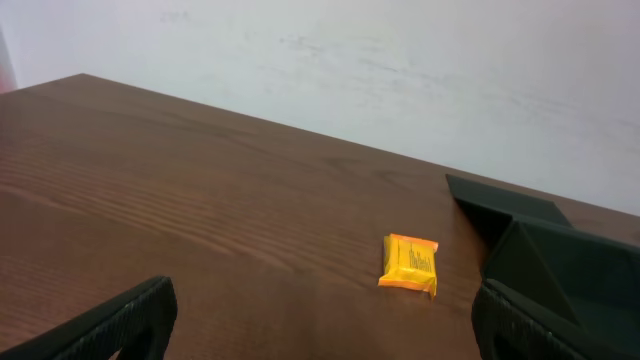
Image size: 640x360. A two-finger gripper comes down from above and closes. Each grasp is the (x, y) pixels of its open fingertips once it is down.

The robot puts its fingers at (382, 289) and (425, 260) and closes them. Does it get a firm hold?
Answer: No

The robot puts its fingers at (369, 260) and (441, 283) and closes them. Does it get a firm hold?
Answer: Yes

